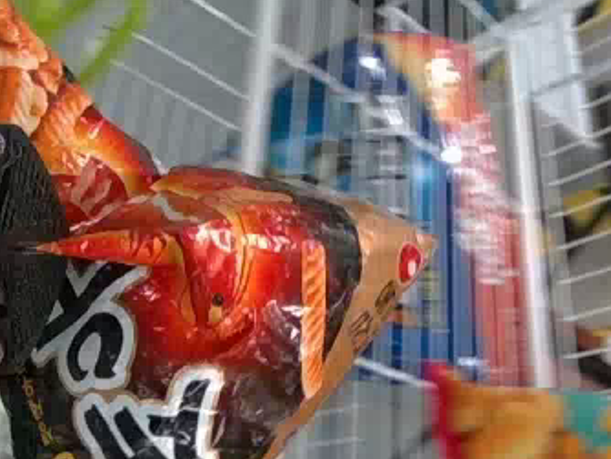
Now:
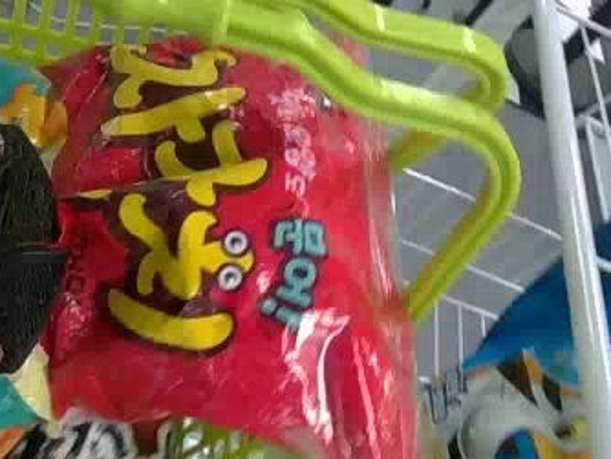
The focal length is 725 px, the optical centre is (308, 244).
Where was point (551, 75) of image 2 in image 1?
out of view
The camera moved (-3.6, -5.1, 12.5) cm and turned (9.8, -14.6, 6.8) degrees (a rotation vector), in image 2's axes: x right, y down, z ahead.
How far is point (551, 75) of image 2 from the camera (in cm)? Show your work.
Same point in image 1: out of view, so can't triangulate
Estimated depth ≈ 33.2 cm
